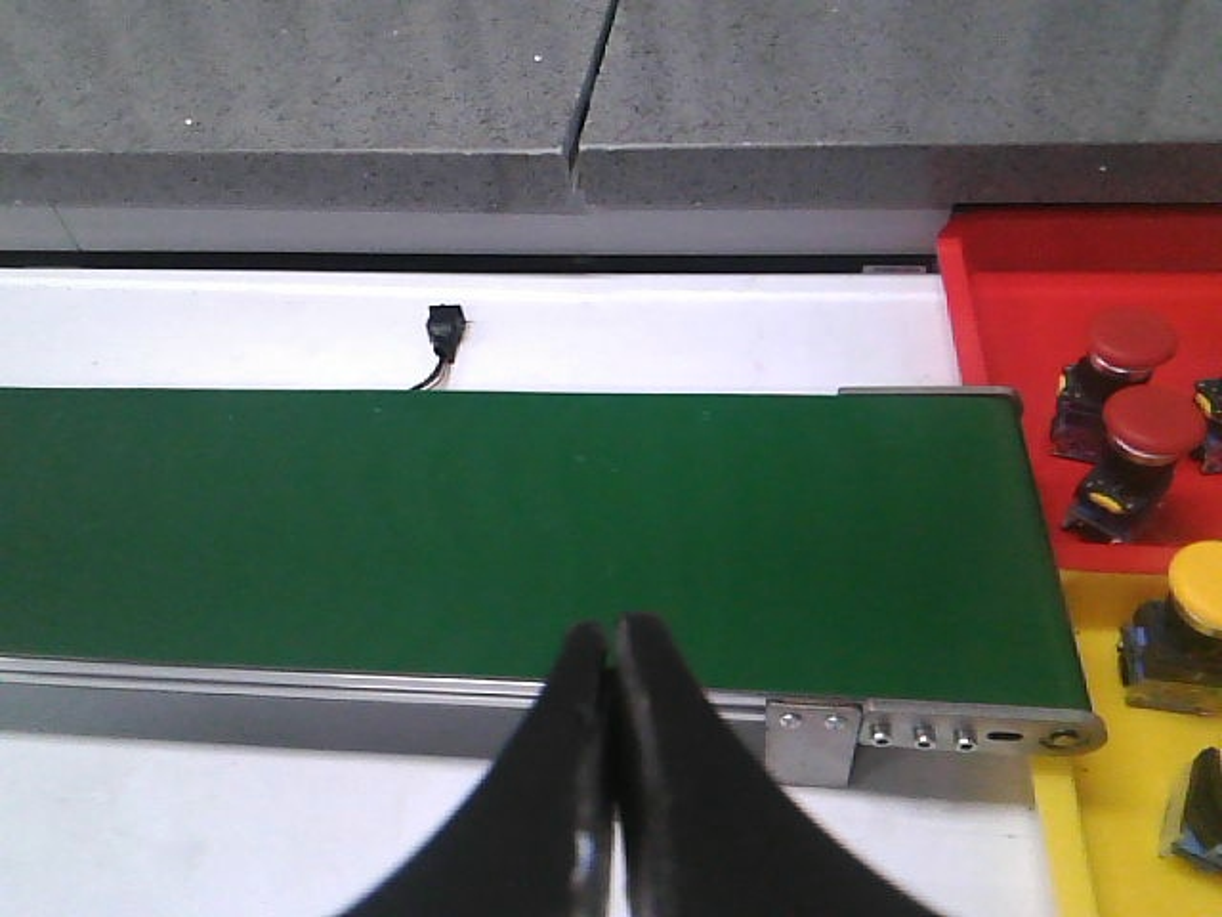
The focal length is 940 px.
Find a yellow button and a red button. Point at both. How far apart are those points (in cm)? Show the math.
Yellow button: at (1194, 577), depth ≈ 34.2 cm
Red button: at (1131, 339), depth ≈ 42.3 cm
Offset in the image plane ≈ 9.7 cm
Depth offset = 42.3 - 34.2 = 8.1 cm
Straight-line distance = sqrt(offset in the image plane^2 + depth offset^2) = sqrt(9.7^2 + 8.1^2) = 12.6 cm
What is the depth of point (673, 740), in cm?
8.4
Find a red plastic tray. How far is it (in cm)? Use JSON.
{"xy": [1028, 276], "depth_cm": 56.6}
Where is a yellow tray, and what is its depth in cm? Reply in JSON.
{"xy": [1100, 801], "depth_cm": 36.5}
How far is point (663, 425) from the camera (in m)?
0.425
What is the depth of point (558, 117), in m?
0.563
